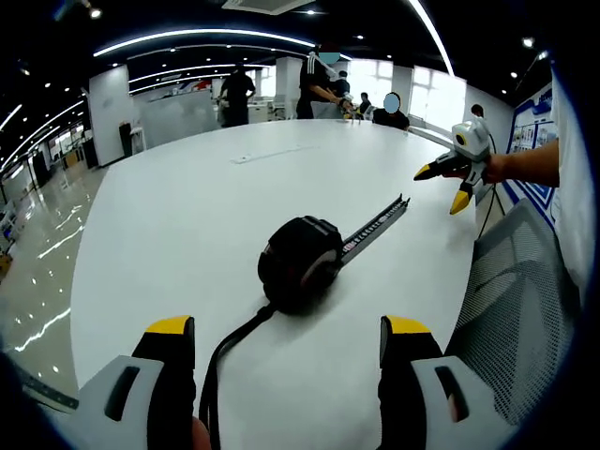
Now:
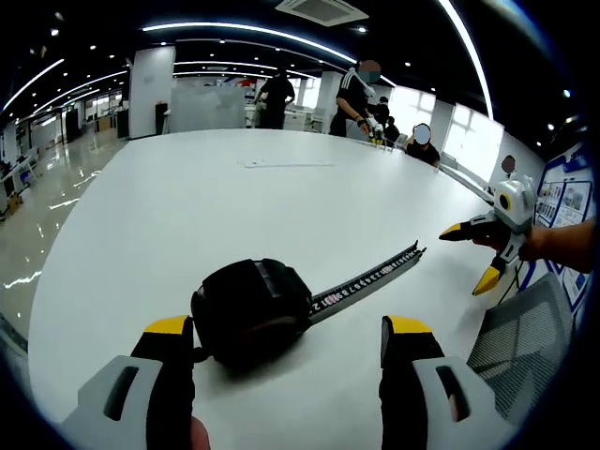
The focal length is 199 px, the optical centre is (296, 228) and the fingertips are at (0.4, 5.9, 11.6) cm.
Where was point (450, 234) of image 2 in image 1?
[422, 175]
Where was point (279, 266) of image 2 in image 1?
[316, 219]
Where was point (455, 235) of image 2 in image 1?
[427, 175]
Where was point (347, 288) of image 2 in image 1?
[357, 236]
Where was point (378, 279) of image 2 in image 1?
[378, 227]
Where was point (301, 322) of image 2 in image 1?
[337, 261]
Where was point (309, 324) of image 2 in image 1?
[341, 265]
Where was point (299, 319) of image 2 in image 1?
[337, 257]
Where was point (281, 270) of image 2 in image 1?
[318, 221]
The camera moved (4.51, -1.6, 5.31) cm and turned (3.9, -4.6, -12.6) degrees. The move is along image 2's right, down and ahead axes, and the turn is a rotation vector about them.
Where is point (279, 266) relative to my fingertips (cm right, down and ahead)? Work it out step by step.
Match in image 1: (316, 219)
Lens distortion: small
Without the rotation = (316, 219) rotated by (-3.9, 4.6, 12.6) degrees = (332, 239)
Parallax in x = 332 - 279 = 53 px
Pixels from centre = 332 - 296 = 36 px
Depth = (focal length * move right - pixels from centre * move ahead) / parallax = (199 * 4.51 - 36 * 5.31) / 53 = (897.49 - 191.16) / 53 = 706.33 / 53 = 13.3 cm
Right of the camera = (x - centre x) * depth / focal length = (279 - 296) * 13.3 / 199 = -1.1 cm
Down from the camera = (y - centre y) * depth / focal length = (266 - 228) * 13.3 / 199 = 2.5 cm
From the fingertips = (right, down, depth) - fingertips = (-1.1, 2.5, 13.3) - (0.4, 5.9, 11.6) = (-1.5, -3.4, 1.7) cm
Between the fingers? no
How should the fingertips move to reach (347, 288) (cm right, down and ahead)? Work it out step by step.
Match in image 1: (357, 236)
Lens distortion: small
Without the rotation = (357, 236) rotated by (-3.9, 4.6, 12.6) degrees = (370, 265)
Parallax in x = 370 - 347 = 23 px
Pixels from centre = 370 - 296 = 74 px
Depth = (focal length * move right - pixels from centre * move ahead) / parallax = (199 * 4.51 - 74 * 5.31) / 23 = (897.49 - 392.94) / 23 = 504.55 / 23 = 21.9 cm
Right of the camera: about 5.9 cm
Down from the camera: about 7.0 cm
From the fingertips = (right, down, depth) - fingertips = (5.9, 7.0, 21.9) - (0.4, 5.9, 11.6) = (5.5, 1.1, 10.3) cm
Between the fingers? no
